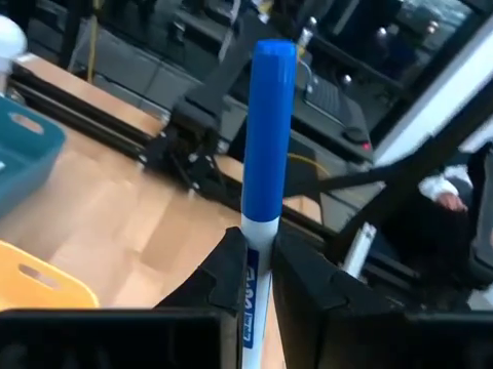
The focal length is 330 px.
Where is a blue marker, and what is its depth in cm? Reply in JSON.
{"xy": [273, 57], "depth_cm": 8.0}
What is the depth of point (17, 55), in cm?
48.7
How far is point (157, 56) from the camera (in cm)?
298.6
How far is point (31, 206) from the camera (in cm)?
44.1
